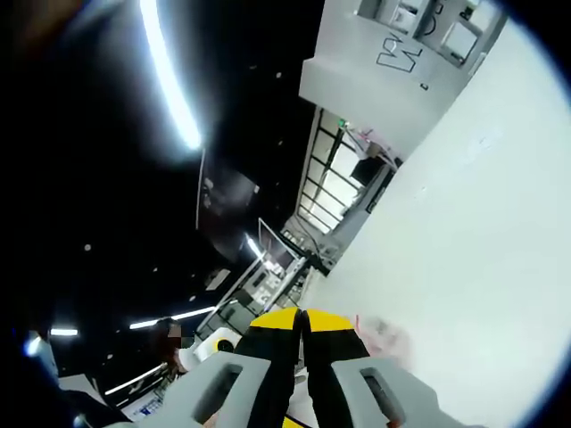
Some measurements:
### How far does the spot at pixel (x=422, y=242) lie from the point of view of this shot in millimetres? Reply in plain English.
Roughly 258mm.

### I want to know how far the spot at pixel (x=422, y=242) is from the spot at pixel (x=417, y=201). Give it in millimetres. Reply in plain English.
About 184mm apart.

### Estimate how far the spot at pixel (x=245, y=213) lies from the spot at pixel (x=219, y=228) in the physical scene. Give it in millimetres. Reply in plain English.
About 277mm apart.

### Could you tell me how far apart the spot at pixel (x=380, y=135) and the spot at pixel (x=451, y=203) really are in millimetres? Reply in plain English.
~2804mm

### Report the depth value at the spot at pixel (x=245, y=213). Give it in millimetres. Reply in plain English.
Estimated at 792mm.

